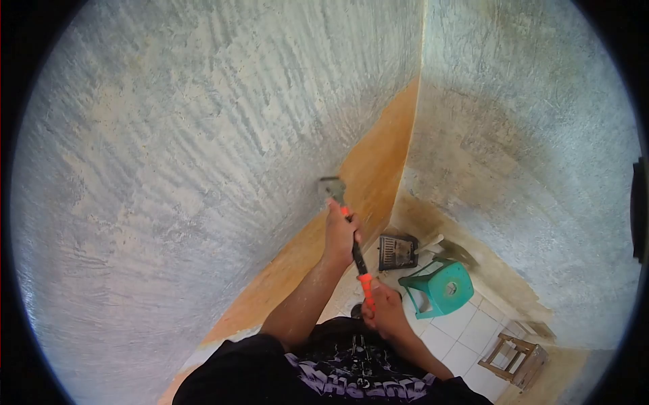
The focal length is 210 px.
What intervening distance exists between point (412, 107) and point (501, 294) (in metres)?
1.285

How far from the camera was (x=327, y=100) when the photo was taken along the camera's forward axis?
27.8 cm

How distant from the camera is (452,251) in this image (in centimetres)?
108.6

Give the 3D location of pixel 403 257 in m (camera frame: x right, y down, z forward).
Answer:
(0.538, 0.349, 1.428)

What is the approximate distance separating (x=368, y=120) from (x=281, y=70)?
26.3cm

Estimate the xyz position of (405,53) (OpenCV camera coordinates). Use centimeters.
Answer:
(16.8, -34.5, 33.7)

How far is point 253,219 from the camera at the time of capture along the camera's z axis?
12.54 inches

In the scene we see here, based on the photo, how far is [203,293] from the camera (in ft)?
1.019

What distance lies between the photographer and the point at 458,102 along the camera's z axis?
1.403ft

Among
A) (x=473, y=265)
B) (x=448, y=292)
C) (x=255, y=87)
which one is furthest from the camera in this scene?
(x=473, y=265)

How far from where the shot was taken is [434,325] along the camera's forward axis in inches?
48.30

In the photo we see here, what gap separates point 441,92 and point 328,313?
152.6 cm

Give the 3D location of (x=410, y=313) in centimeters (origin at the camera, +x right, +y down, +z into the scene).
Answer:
(58.4, 74.3, 128.9)

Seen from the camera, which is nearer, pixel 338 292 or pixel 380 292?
pixel 380 292

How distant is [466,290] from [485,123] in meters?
0.866

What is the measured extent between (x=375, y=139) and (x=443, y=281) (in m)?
0.840

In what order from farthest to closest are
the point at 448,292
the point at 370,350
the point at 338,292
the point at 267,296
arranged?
the point at 338,292 > the point at 448,292 > the point at 267,296 > the point at 370,350

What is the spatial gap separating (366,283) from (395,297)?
0.210 feet

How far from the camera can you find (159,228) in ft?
0.591

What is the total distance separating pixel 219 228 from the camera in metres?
0.268

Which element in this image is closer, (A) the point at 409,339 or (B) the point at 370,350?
(A) the point at 409,339

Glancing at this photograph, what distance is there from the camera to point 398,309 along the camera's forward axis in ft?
1.082

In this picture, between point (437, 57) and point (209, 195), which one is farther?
point (437, 57)
